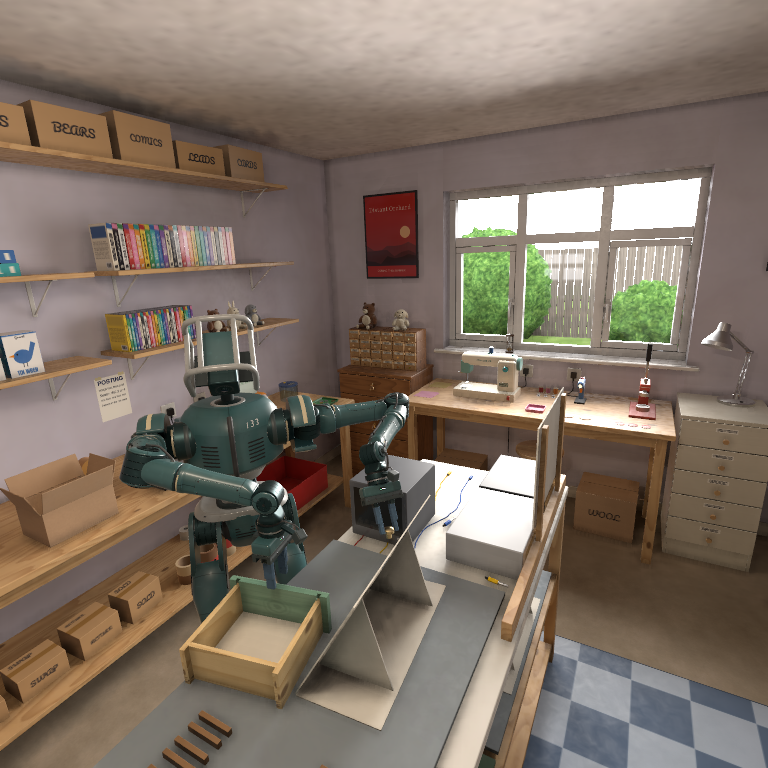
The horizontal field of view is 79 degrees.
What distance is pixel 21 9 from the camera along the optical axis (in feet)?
4.189

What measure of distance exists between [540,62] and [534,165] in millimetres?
1068

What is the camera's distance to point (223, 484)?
1.030 metres

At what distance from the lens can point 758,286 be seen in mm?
2444

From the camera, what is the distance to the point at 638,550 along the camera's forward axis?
2.630 metres

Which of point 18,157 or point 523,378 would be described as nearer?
point 18,157

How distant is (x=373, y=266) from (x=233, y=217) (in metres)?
1.086

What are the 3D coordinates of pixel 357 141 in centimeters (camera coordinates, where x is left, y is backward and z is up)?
(16.7, -292.9, 152.5)

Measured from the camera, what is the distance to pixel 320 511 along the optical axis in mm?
3157

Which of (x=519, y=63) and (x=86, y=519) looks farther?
(x=519, y=63)

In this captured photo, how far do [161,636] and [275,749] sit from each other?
1.635 meters

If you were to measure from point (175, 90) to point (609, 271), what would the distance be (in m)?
2.496

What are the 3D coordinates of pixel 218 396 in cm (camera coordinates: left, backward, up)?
(52.5, -147.6, -4.0)

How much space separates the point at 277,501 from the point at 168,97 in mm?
1918

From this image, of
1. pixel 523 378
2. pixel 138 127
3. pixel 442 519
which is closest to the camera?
pixel 442 519

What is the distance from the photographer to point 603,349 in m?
2.992

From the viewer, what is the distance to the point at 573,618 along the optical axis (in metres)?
2.169

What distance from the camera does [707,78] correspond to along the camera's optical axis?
2.033 meters

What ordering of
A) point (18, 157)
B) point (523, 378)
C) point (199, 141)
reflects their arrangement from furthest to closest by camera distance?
point (523, 378), point (199, 141), point (18, 157)

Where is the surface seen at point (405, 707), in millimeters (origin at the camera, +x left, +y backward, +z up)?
(-42, -914, -635)

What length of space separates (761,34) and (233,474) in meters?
2.300

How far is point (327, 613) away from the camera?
1.084 metres
